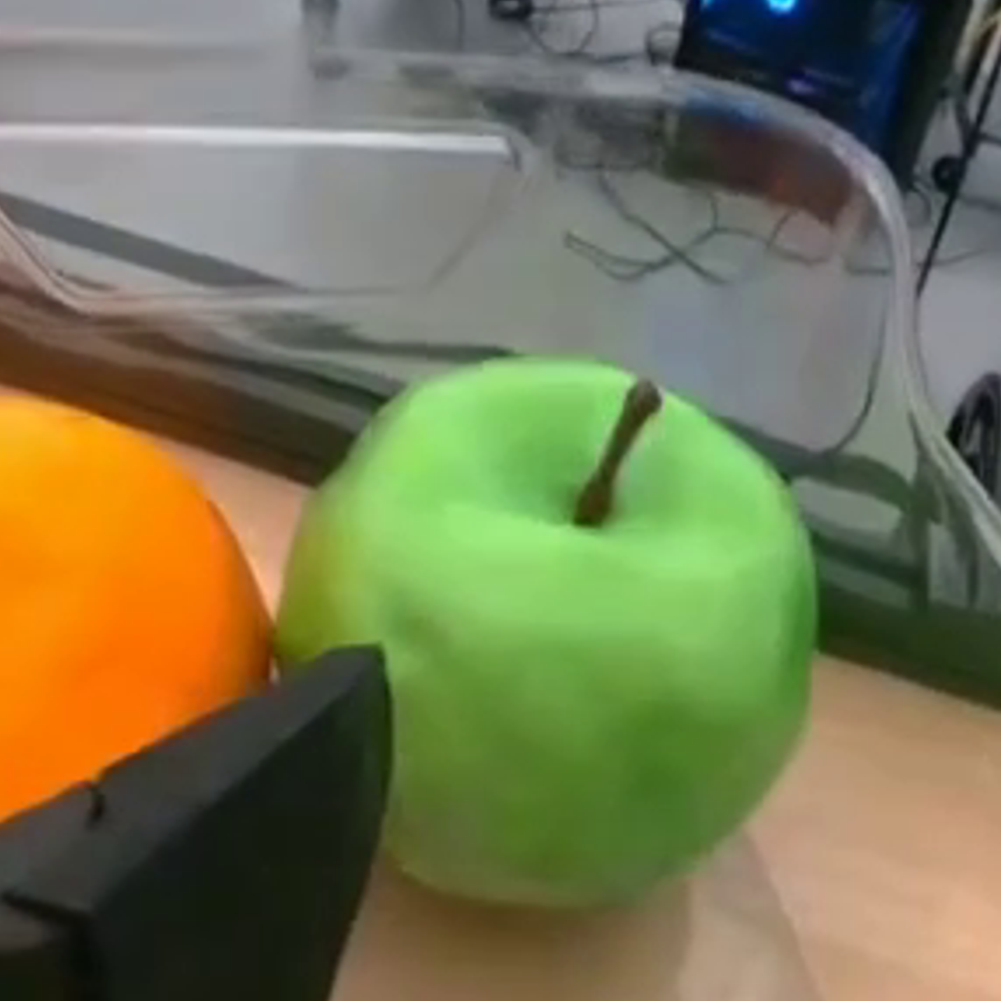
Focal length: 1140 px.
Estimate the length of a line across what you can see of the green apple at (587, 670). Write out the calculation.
Physical span ≈ 7.6 cm
Opposite edges: (429, 380), (692, 862)
Apparent span = √((692 − 429)² + (862 − 380)²) = 549 px
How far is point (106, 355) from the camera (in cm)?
23.8
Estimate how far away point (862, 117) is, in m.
2.077
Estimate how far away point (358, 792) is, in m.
0.095
